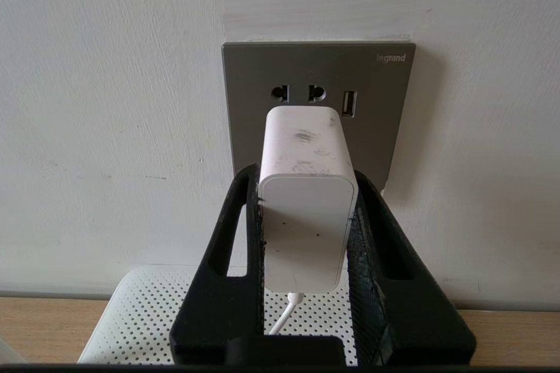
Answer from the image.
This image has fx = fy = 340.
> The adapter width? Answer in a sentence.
The width across the adapter works out to 1.2 inches.
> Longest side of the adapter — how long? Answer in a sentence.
The span of the adapter along its longest direction is 2.9 inches.
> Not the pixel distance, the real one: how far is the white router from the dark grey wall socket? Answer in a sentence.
The vector from the white router to the dark grey wall socket has a length of 6.8 inches.
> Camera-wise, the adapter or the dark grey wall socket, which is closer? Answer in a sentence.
Between the adapter and the dark grey wall socket, the one closer to the camera is the adapter.
